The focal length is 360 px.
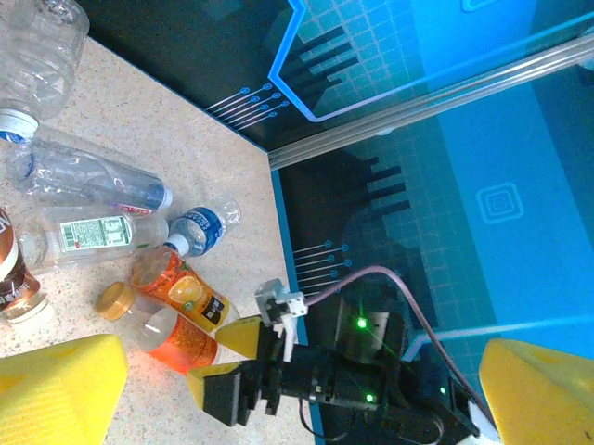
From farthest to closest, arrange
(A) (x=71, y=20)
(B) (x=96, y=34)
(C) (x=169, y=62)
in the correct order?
(C) (x=169, y=62) → (B) (x=96, y=34) → (A) (x=71, y=20)

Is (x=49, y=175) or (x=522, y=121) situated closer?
(x=49, y=175)

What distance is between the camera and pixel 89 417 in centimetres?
8.1

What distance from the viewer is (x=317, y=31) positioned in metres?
0.572

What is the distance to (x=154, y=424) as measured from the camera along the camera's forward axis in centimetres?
41.9

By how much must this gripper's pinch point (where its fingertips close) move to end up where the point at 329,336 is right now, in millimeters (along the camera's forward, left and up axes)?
(750, -76, -235)

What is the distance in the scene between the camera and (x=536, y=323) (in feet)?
2.235

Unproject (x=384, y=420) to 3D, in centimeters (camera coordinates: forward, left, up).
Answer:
(35.7, -8.8, -19.8)

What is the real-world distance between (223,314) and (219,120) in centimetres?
43.9

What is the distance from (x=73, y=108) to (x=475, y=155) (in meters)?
0.733

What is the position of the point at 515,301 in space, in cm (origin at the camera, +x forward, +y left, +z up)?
(70.1, -42.8, -15.7)

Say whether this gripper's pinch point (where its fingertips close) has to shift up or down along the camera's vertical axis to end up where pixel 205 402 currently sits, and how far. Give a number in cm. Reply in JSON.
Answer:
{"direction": "down", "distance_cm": 14.4}

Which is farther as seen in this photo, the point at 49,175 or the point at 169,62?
the point at 169,62

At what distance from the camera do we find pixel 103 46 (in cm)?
50.1

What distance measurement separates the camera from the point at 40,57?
13.53 inches

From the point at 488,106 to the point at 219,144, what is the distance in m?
0.574

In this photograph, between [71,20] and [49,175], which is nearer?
[49,175]

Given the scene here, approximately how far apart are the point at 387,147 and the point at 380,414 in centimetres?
62.7

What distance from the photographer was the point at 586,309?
0.653 metres

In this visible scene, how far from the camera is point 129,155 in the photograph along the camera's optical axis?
492 mm

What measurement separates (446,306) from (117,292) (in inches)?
24.98

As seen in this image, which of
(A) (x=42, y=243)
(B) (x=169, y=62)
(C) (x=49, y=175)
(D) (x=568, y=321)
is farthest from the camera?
(D) (x=568, y=321)

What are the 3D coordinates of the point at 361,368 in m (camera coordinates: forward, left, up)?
(0.376, -0.067, -0.153)

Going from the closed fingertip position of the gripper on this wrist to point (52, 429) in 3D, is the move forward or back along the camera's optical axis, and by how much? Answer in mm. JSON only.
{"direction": "back", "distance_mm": 23}

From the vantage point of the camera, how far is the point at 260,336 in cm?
45.0

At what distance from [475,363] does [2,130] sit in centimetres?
82.3

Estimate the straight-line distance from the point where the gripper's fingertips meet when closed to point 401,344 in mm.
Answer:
306
